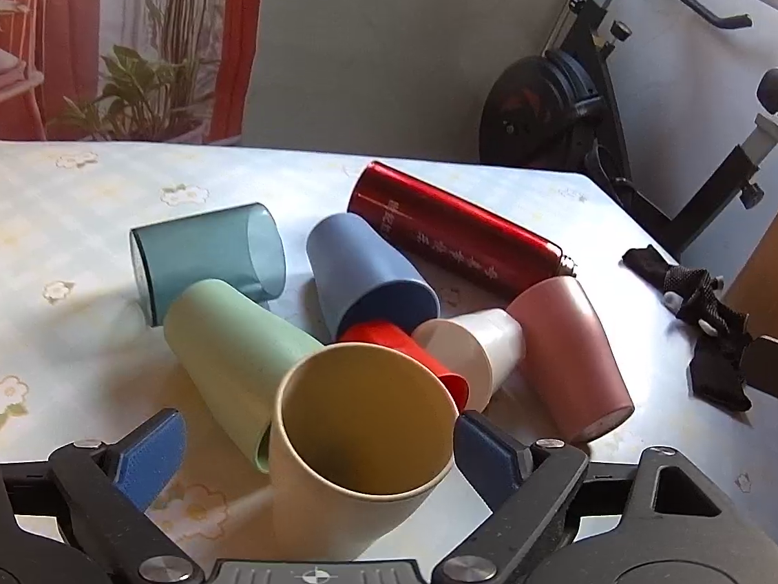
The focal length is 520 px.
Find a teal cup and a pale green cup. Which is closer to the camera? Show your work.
Teal cup: at (207, 261), depth ≈ 31.9 cm
Pale green cup: at (231, 347), depth ≈ 26.3 cm
Depths: 26.3 < 31.9
Closer to the camera: pale green cup
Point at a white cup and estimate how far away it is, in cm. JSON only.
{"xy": [479, 343], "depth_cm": 29.1}
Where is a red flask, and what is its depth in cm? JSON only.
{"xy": [455, 244], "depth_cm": 41.6}
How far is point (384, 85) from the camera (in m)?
1.52
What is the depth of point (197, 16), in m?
0.93
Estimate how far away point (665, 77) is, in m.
1.10
